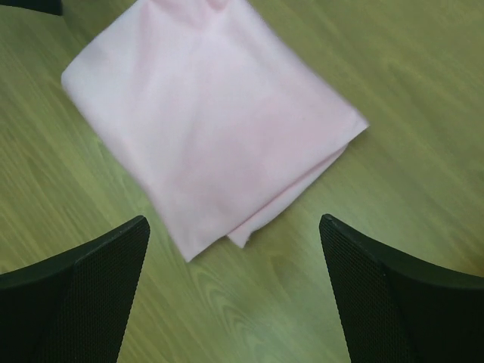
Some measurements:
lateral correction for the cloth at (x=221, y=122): Left.
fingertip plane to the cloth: 5.6 in.
